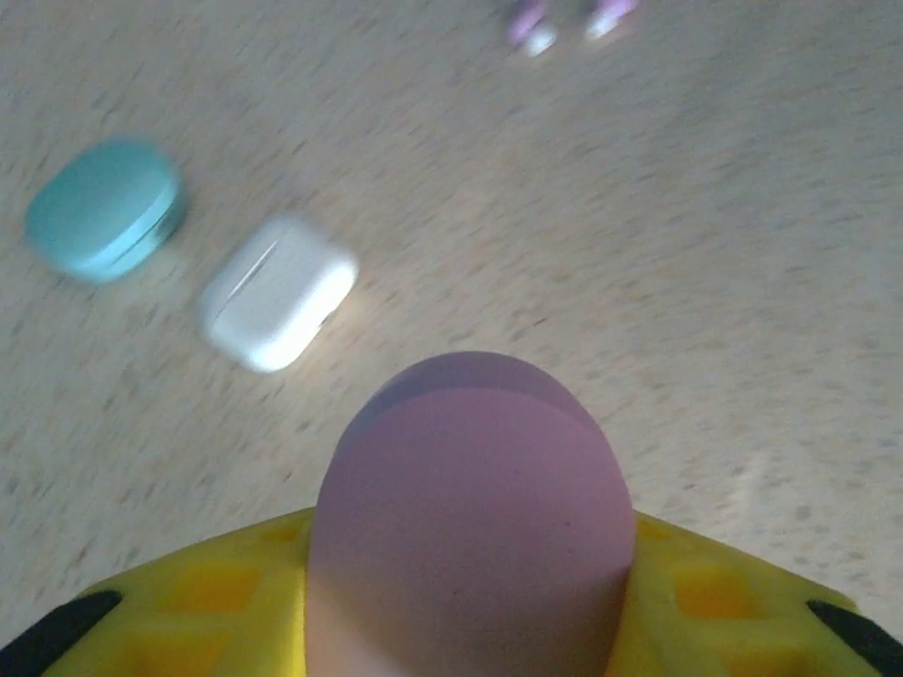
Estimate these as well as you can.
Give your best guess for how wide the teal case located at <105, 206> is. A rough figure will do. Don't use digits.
fifty-nine millimetres
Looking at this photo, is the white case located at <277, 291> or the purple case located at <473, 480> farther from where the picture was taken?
the white case
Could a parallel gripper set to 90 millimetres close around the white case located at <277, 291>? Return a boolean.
true
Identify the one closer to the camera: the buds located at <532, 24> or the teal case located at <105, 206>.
the teal case
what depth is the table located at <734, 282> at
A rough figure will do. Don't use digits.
two hundred thirty-eight millimetres
